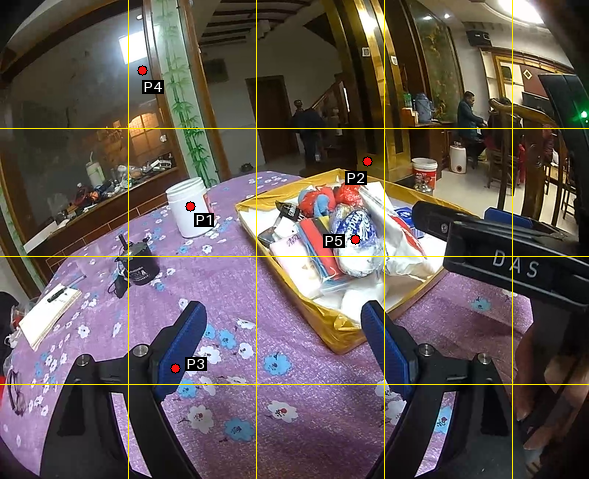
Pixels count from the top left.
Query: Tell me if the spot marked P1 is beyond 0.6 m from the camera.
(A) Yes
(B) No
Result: B
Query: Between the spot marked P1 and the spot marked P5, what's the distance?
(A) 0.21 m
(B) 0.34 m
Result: B
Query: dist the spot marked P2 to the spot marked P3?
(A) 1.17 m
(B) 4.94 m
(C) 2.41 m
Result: C
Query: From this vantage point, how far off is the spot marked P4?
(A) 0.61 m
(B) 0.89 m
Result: B
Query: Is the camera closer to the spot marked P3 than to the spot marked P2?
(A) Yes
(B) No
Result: A
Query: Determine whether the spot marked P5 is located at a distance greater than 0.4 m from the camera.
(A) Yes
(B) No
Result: B
